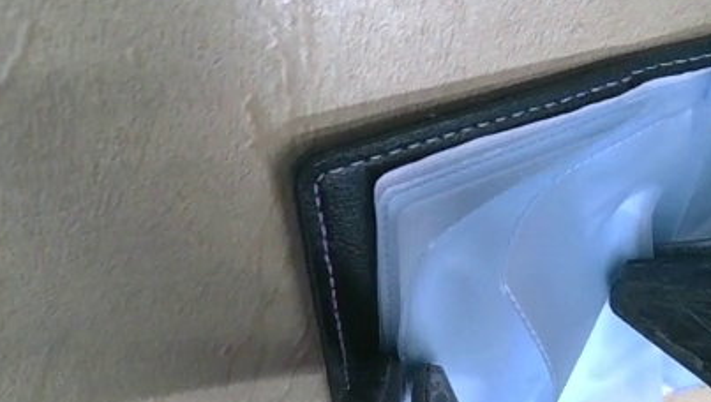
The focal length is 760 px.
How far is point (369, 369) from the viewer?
135 mm

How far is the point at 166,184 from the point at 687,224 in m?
0.101

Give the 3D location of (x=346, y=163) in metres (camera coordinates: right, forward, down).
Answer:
(-0.001, 0.115, -0.006)

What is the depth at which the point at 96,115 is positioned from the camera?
0.101 meters

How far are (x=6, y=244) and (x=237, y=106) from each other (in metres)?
0.036

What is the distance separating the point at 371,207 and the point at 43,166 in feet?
0.151

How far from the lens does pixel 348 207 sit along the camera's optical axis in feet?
0.391

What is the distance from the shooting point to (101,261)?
0.115m

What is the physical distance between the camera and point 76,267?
0.376ft

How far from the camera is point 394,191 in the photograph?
11.6 cm

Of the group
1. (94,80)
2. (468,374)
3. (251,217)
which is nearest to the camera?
(94,80)

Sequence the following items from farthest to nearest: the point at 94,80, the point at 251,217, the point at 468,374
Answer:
the point at 468,374 → the point at 251,217 → the point at 94,80

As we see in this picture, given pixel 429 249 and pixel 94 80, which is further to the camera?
pixel 429 249

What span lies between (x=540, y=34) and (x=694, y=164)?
4.5cm

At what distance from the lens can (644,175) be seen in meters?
0.135

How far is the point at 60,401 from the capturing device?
13.0cm

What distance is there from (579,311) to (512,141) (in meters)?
0.050

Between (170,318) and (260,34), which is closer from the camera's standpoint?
(260,34)

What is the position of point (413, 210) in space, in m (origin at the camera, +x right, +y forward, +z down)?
(0.009, 0.120, 0.002)

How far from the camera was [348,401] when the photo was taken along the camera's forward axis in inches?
4.57

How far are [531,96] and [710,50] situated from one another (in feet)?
0.116

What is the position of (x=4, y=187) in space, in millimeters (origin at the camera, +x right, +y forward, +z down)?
(-45, 103, -1)

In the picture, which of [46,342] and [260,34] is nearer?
[260,34]
